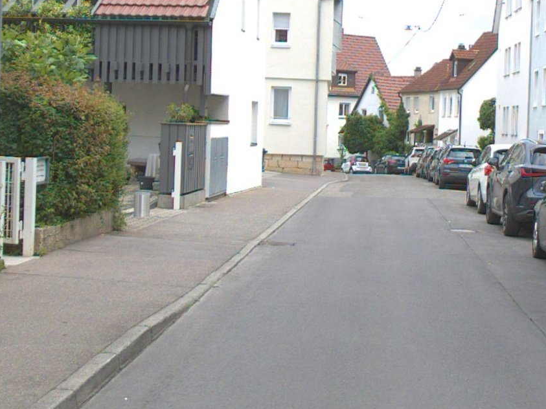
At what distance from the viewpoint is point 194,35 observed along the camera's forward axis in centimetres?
2270

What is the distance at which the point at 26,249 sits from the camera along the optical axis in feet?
40.2

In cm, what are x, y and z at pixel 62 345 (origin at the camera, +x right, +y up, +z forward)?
(-140, -89, 717)

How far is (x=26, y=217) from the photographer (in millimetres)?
12398

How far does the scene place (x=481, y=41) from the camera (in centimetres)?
7719

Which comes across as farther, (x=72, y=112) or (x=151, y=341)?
(x=72, y=112)

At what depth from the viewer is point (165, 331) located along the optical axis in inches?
322

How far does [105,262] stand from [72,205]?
137cm

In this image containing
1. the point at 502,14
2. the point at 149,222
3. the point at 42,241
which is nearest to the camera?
the point at 42,241

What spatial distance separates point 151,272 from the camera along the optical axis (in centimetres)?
1148

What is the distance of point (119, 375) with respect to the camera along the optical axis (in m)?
6.85

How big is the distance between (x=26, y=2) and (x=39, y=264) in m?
14.1

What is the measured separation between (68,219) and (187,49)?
33.0 feet

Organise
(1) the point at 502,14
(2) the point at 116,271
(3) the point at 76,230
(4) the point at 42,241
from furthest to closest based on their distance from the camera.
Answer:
(1) the point at 502,14 > (3) the point at 76,230 > (4) the point at 42,241 > (2) the point at 116,271

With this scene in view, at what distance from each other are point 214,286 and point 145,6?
13631 mm

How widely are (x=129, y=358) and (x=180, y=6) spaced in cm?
1678

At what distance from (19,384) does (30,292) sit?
357cm

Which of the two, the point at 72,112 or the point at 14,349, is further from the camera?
the point at 72,112

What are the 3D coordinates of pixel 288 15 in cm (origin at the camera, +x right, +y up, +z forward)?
(63, 745, 4286)

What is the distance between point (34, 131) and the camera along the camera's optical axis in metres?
12.9

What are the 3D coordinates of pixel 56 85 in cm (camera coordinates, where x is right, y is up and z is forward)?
(-274, 145, 1347)

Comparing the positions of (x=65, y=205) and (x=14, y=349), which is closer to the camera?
(x=14, y=349)

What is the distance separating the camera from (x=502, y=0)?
173 feet
